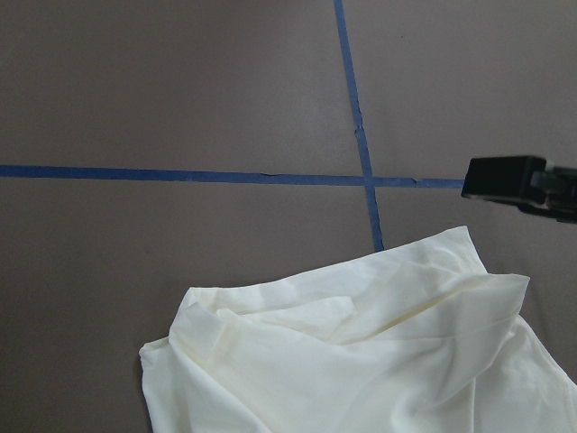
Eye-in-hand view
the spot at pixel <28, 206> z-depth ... 32.1 cm
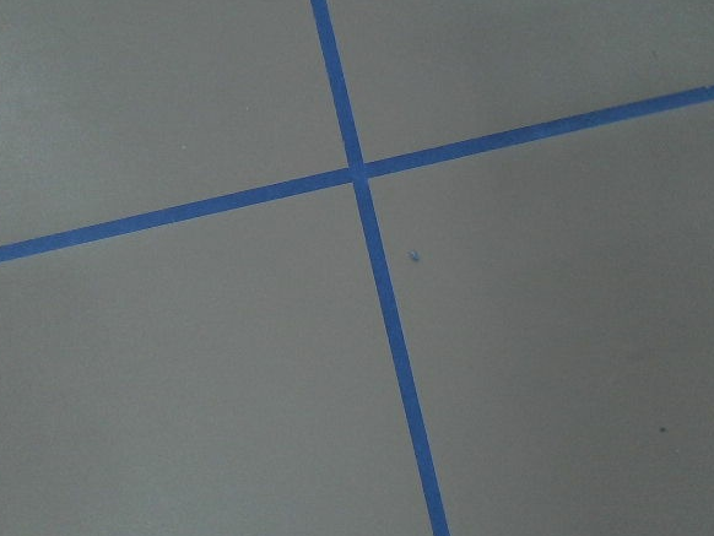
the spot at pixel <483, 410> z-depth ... 36.5 cm
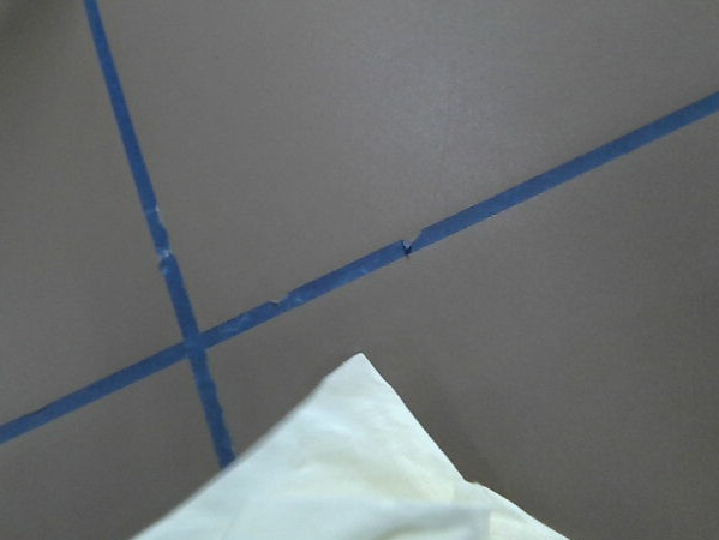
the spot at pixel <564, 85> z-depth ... 32.7 cm
